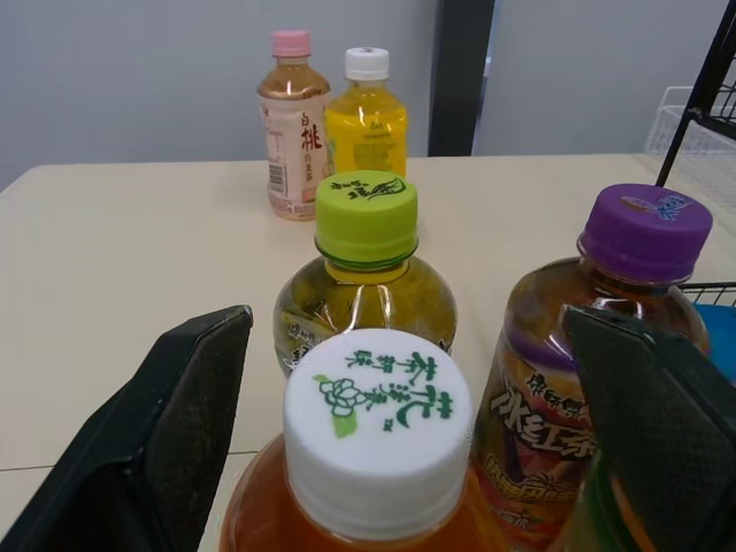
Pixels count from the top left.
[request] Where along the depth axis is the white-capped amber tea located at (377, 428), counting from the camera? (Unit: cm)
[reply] 6.2 cm
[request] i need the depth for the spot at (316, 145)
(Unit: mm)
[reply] 383 mm
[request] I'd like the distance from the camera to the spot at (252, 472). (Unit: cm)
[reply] 8.7 cm
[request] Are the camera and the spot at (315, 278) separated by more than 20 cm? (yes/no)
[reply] no
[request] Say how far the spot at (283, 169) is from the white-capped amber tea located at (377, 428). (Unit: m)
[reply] 0.357 m
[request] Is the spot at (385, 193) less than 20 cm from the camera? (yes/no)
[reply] yes
